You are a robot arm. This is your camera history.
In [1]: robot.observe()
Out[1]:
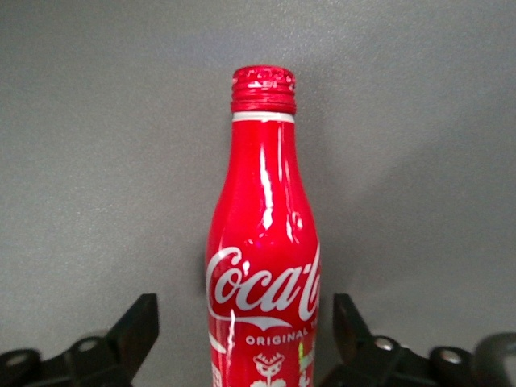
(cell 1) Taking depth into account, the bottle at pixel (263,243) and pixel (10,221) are 0.151 m apart.
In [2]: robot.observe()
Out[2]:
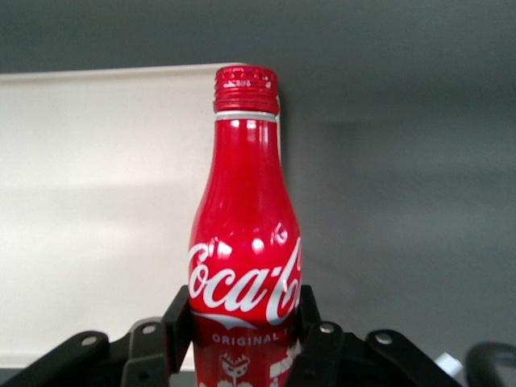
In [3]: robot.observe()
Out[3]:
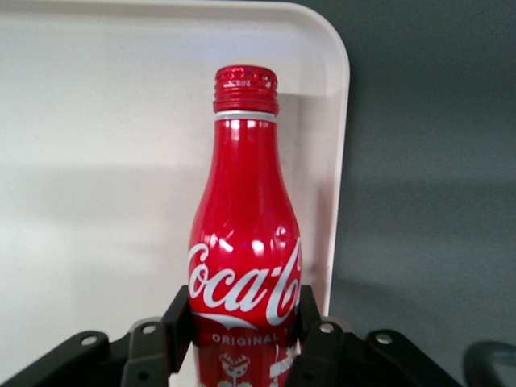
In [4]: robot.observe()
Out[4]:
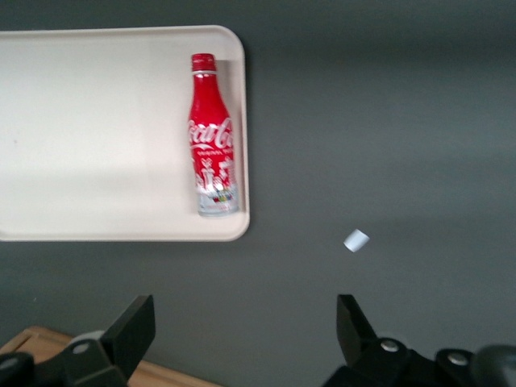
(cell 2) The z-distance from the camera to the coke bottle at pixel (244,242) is 0.118 m.
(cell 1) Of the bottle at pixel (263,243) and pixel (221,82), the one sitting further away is pixel (221,82).
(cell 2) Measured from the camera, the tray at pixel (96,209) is 0.277 m away.
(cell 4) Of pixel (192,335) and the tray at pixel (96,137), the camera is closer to the tray at pixel (96,137).
